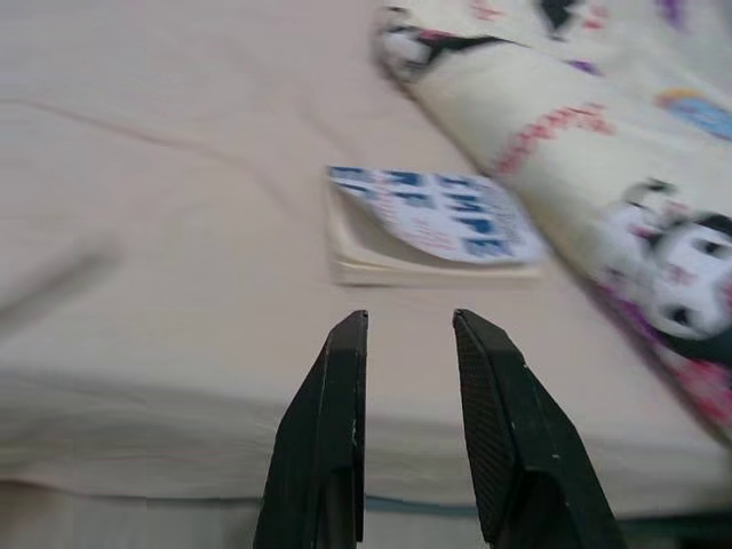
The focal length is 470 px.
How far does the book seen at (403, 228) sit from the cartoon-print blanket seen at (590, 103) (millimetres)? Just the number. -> 247
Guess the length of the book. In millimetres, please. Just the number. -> 210
